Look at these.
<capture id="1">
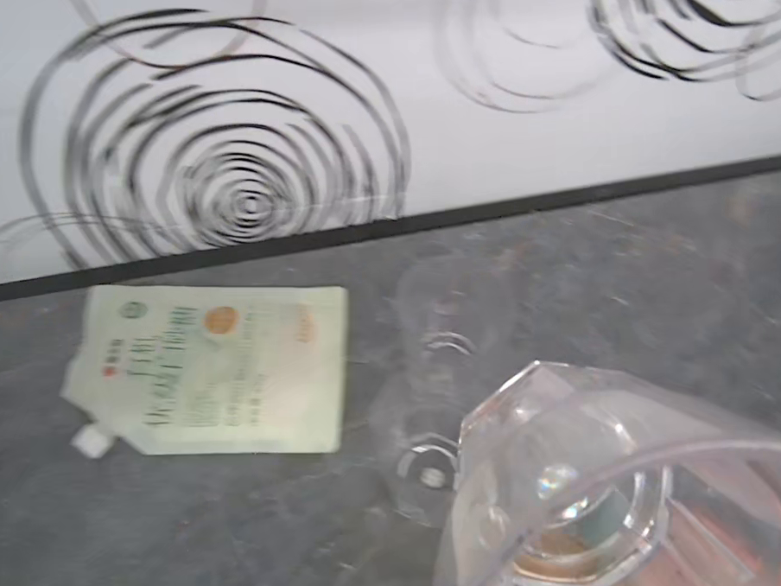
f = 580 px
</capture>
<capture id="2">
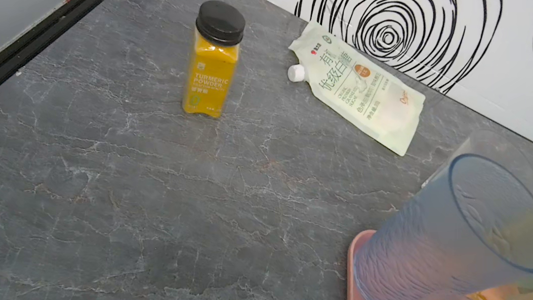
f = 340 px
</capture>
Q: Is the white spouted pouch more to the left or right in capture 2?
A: right
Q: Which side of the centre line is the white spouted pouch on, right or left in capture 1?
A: left
